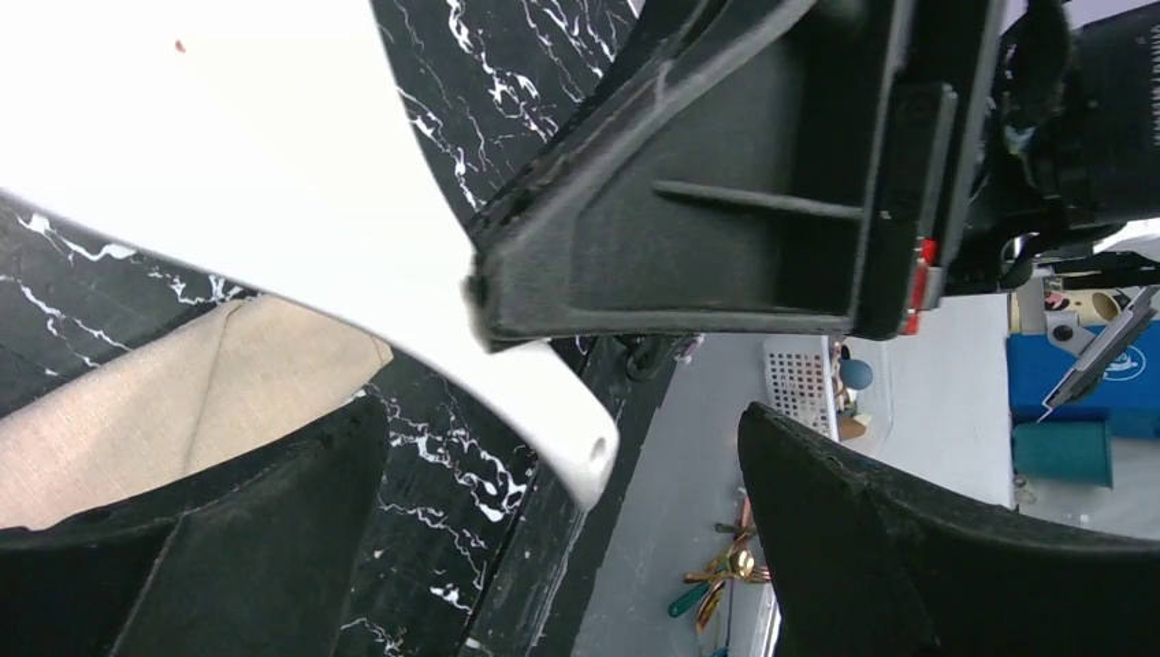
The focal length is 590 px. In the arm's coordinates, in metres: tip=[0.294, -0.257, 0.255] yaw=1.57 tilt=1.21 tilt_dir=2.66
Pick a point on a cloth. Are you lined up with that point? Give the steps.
Cloth: pixel (203, 396)
Going straight down, the gripper lands at: (215, 398)
Gap right in the image ≈ -0.006 m
Gap up in the image ≈ 0.001 m
Image right, in the arm's axes = (cos(yaw), sin(yaw)) = (cos(1.57), sin(1.57)) = (0.001, 1.000)
Image up, in the arm's axes = (-sin(yaw), cos(yaw)) = (-1.000, 0.001)
Move = gap right × image right + gap up × image up = -0.006 × (0.001, 1.000) + 0.001 × (-1.000, 0.001) = (-0.001, -0.006) m
Goal = tip + move = (0.294, -0.257) + (-0.001, -0.006) = (0.293, -0.263) m
Distance to move = √((-0.001)² + (-0.006)²) = 0.006 m
Lined up (within 0.02 m)? 0.006 < 0.02, so yes
